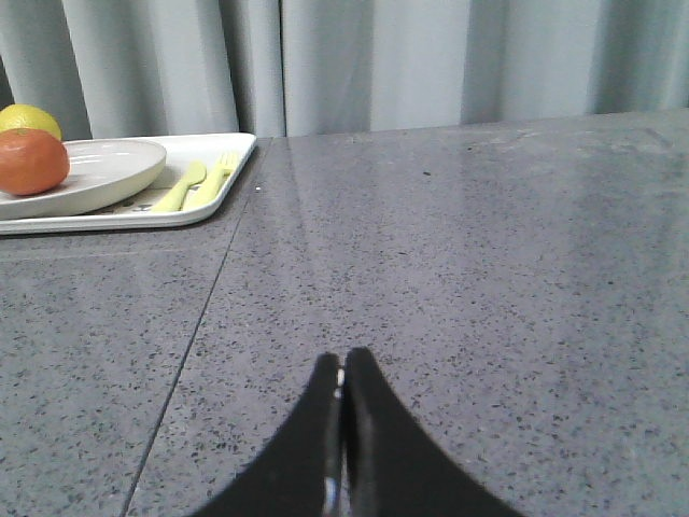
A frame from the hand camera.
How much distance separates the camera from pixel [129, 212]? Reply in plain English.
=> 0.456 m from the camera.
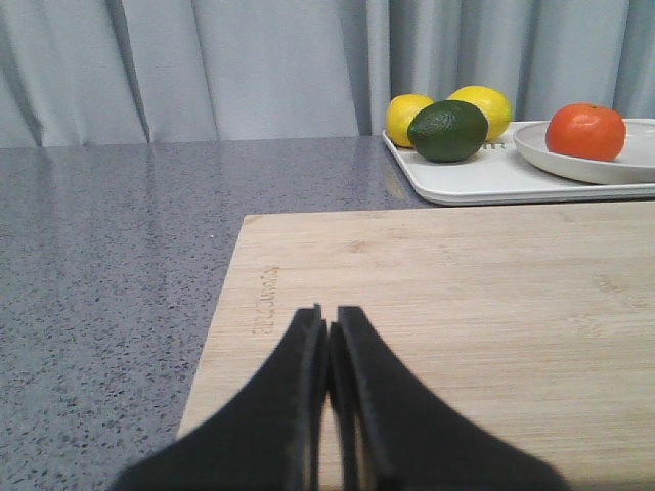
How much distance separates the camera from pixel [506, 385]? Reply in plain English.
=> 0.206 m from the camera.
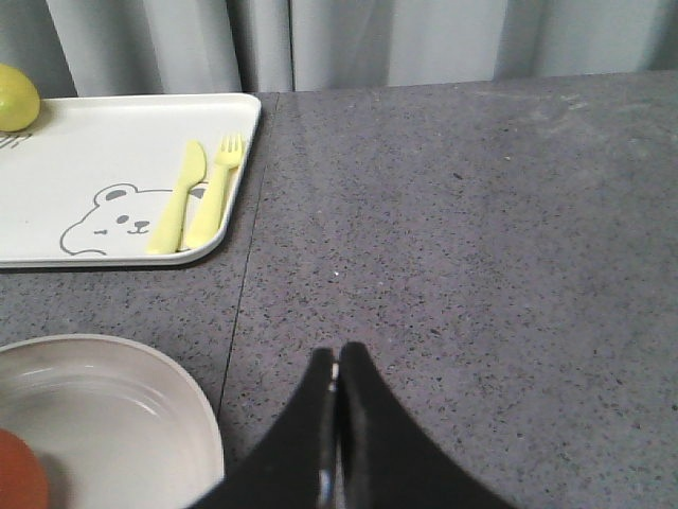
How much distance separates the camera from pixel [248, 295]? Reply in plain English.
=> 0.349 m from the camera.
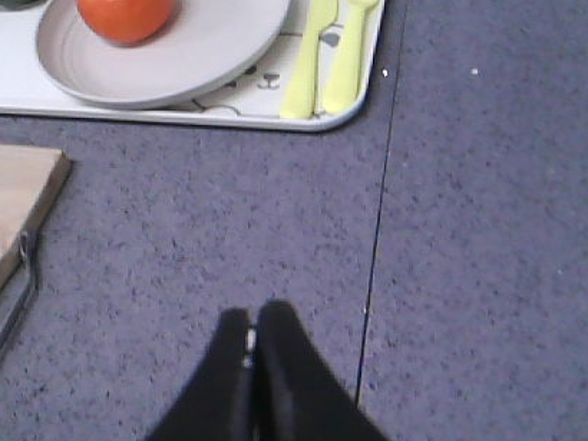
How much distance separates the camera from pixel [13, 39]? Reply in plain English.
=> 0.560 m from the camera.
